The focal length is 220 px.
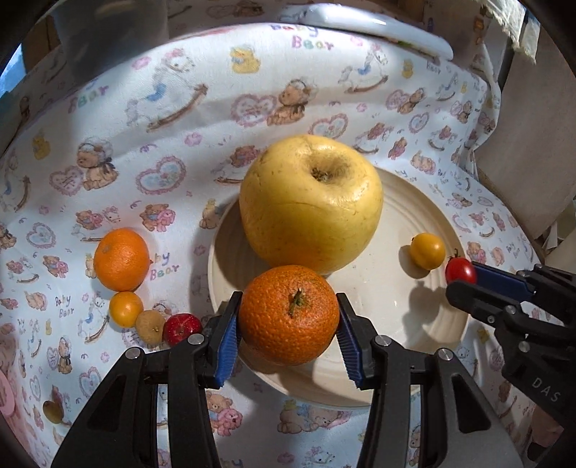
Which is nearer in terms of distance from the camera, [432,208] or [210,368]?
[210,368]

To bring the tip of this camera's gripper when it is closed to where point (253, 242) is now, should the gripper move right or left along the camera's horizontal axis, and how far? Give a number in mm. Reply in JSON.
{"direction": "left", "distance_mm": 19}

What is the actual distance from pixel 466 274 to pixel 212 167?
7.50 inches

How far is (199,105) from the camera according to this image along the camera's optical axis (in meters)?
0.099

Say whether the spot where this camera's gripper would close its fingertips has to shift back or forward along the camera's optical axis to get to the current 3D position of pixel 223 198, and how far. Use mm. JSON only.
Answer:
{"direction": "forward", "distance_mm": 51}

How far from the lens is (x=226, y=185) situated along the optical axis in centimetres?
17.3

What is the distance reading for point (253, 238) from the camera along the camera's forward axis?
124 millimetres

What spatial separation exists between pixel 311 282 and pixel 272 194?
0.147 ft

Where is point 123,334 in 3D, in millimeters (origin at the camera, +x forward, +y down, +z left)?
(127, 74, 129)

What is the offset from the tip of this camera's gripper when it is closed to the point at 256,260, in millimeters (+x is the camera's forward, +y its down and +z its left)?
(26, -21, 22)

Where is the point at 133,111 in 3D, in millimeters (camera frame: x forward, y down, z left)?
(82, -69, 82)

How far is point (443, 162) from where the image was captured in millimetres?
258

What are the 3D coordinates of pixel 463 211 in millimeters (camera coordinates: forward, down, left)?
(228, -39, -240)

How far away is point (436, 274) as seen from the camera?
0.152 metres

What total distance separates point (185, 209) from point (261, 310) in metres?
0.122

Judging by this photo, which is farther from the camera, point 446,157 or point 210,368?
point 446,157

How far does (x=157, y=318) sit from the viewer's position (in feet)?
0.400

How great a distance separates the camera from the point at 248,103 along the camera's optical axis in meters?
0.112

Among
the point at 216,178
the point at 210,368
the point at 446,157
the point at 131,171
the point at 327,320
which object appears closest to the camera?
the point at 210,368

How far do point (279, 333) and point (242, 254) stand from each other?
0.265 feet

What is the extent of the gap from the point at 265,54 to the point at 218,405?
0.696ft

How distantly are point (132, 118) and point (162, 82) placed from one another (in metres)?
0.025

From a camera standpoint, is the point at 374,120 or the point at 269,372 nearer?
the point at 269,372

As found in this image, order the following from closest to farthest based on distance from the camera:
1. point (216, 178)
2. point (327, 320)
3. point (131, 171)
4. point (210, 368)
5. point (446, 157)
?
1. point (210, 368)
2. point (327, 320)
3. point (131, 171)
4. point (216, 178)
5. point (446, 157)

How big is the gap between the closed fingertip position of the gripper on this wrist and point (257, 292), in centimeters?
4.0

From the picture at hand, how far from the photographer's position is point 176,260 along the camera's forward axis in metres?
0.165

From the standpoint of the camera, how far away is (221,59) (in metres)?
0.083
